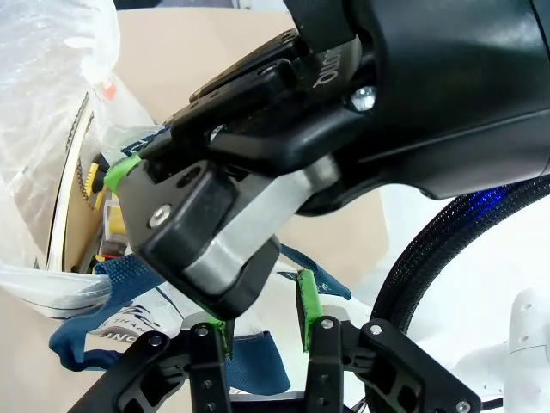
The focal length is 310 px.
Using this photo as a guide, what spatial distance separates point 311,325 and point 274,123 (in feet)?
0.259

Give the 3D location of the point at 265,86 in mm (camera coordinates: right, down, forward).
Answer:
(-4, -32, 67)

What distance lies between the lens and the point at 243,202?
61mm

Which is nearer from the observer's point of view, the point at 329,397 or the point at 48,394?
the point at 329,397

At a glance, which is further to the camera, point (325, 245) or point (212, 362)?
point (325, 245)

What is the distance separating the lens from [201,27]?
31.0 centimetres

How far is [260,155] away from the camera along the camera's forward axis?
60 millimetres

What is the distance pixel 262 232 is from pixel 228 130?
28mm

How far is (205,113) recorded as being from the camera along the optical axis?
0.077 meters

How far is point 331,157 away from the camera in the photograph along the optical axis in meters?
0.061

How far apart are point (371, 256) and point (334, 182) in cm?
75.2

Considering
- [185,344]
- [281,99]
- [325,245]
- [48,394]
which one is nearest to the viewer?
[281,99]

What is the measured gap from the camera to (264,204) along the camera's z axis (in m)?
0.061

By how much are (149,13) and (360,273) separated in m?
0.681

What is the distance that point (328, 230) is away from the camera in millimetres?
640

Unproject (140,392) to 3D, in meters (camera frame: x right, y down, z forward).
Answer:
(-0.044, 0.053, 0.080)

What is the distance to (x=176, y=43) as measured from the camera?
0.288 m
